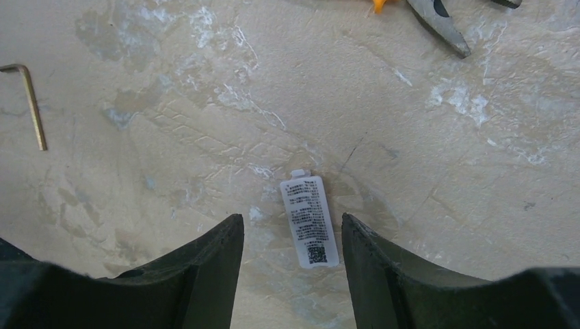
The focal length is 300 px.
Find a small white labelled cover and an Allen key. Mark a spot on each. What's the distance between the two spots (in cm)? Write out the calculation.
Small white labelled cover: at (309, 221), depth ≈ 16.8 cm
Allen key: at (31, 103), depth ≈ 20.6 cm
Offset in the image plane ≈ 20.8 cm
Depth offset = 20.6 - 16.8 = 3.8 cm
Straight-line distance = √(offset in the image plane² + depth offset²) = √(20.8² + 3.8²) = 21.1 cm
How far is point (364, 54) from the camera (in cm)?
15.0
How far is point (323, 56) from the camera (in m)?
0.155
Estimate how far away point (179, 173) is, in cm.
18.9
